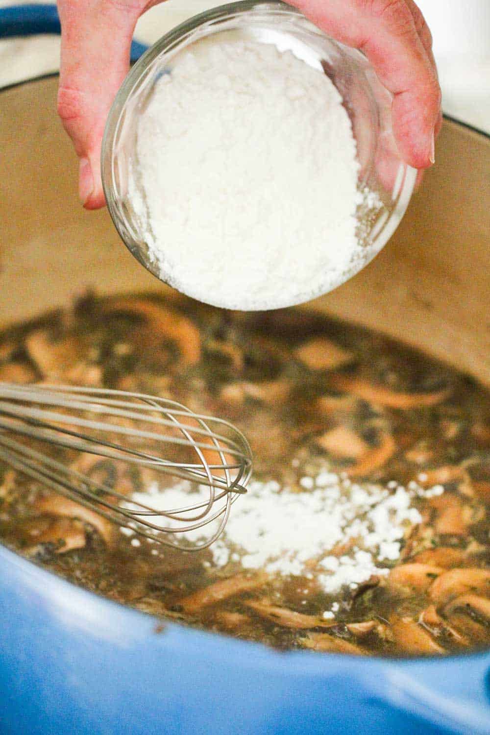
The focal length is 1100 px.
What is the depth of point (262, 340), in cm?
42.6
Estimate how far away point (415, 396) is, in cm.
40.5
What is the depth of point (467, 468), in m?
0.379
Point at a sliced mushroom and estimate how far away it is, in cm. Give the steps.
Pixel: (385, 393)
Endpoints: (330, 383), (441, 402)
Size in the image = √((441 − 330)² + (402 − 383)²) = 113 px
True size ≈ 4.2 cm
Distance from the camera = focal length × true size ÷ size in the image = 1100 × 4.2 ÷ 113 = 40.9 cm
